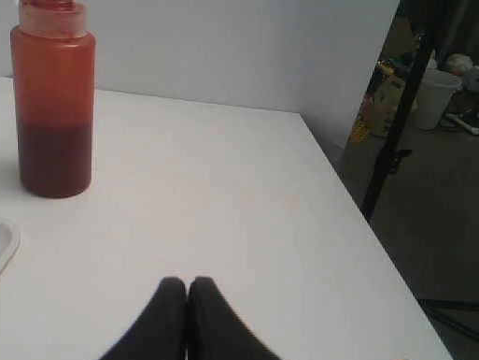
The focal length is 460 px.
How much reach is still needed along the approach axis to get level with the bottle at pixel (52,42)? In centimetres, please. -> Approx. 28 cm.
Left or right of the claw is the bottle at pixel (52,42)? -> Left!
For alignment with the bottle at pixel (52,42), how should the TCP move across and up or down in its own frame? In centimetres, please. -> Left: 10 cm, then up: 7 cm.
